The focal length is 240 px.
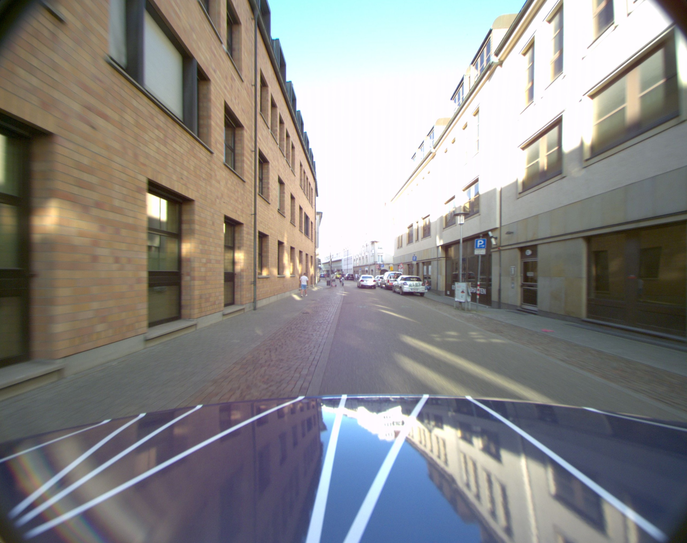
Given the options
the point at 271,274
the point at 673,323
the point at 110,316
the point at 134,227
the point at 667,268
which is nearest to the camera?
the point at 110,316

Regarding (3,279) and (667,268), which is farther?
(667,268)

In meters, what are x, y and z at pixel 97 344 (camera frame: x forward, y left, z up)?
(3.94, 4.05, -1.15)

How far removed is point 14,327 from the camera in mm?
3237

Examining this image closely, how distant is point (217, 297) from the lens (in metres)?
7.56

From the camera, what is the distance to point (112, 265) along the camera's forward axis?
4.19m

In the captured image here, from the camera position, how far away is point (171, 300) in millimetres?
6306

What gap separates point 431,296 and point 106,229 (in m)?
19.1

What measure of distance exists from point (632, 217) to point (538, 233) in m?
3.19

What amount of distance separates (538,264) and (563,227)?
1.62m

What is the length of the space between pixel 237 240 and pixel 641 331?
40.2 ft

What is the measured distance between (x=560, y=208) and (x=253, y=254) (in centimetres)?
1139

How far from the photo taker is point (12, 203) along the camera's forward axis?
3188mm

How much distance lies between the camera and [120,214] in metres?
4.35

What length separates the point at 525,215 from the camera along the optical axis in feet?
33.0

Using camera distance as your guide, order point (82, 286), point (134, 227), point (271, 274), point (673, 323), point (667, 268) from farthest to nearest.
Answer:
point (271, 274) > point (667, 268) > point (673, 323) > point (134, 227) > point (82, 286)

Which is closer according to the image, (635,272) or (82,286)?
(82,286)

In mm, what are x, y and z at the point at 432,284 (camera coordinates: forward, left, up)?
(21446, -7792, -877)

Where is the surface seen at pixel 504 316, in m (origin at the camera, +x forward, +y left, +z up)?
(9.99, -6.62, -1.77)

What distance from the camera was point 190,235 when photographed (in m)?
6.29

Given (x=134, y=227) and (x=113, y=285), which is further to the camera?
(x=134, y=227)

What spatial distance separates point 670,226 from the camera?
17.4ft

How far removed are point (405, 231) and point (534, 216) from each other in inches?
798
